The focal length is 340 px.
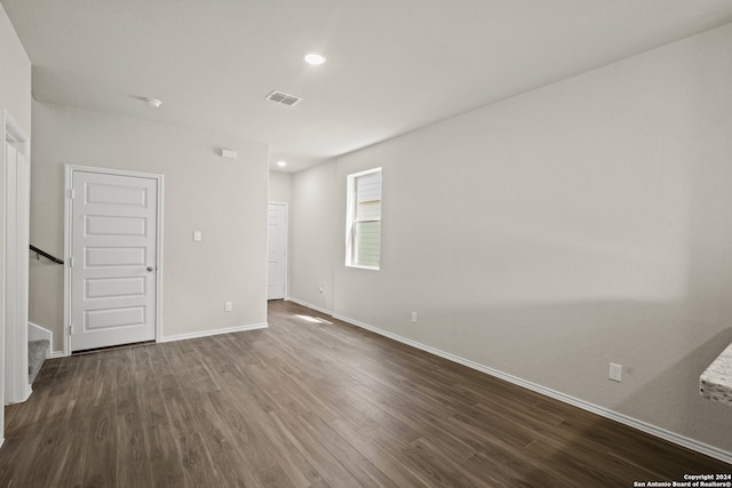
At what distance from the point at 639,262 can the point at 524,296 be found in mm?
932

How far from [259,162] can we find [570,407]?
15.3 feet

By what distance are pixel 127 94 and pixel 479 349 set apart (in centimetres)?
438

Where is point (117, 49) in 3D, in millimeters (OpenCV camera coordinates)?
(-1894, -1481, 2615)

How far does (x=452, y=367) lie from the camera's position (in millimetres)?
3621

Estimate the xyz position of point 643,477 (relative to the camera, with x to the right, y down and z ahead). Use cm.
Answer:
(158, 133, 195)

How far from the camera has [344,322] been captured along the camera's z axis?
5.47 meters

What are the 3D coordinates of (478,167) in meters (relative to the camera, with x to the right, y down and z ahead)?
(1.19, -0.81, 3.62)

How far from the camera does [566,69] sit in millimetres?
2754

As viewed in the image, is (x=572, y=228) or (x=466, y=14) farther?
(x=572, y=228)

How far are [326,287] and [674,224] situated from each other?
191 inches

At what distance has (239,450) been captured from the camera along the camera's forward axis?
2141mm

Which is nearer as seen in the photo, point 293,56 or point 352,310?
point 293,56

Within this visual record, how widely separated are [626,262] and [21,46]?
4767 millimetres

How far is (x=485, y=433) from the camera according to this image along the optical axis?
2357 millimetres

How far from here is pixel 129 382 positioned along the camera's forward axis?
3.12m

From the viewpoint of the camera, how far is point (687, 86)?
2314mm

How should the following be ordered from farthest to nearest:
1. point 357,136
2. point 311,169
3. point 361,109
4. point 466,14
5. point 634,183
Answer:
point 311,169, point 357,136, point 361,109, point 634,183, point 466,14

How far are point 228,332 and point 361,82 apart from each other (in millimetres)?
3698

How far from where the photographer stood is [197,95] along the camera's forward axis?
342 centimetres

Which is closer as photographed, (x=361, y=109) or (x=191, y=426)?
(x=191, y=426)

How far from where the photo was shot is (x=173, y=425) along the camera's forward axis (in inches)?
95.3

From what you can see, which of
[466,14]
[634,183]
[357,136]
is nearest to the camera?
[466,14]
